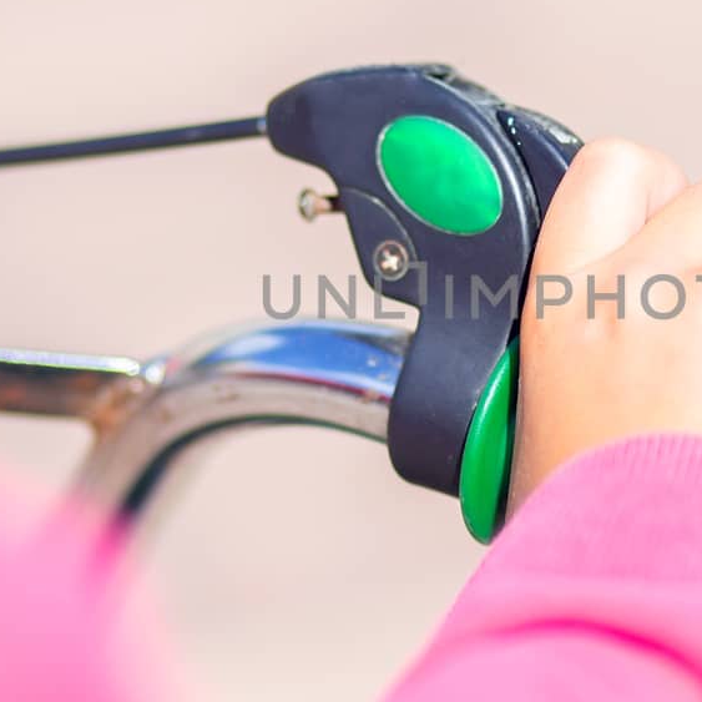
Looking through the camera, the brake lever at pixel 451,251 is about 42.2 centimeters away.
